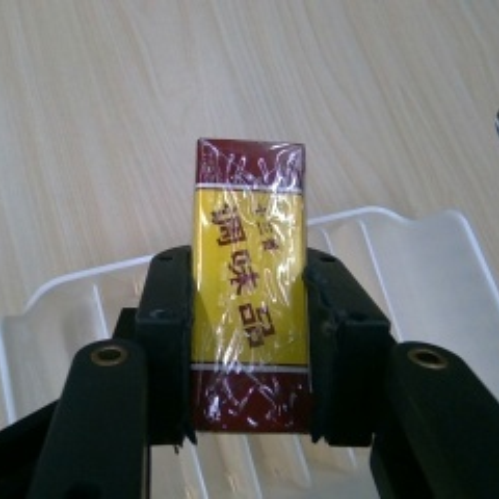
Query: Could you tell me the width of the packet?
Result: Approximately 22 millimetres.
Query: How long does the packet measure from end to end?
Result: Approximately 65 millimetres.
Query: What is the distance between the camera and the packet?
Result: Approximately 88 millimetres.
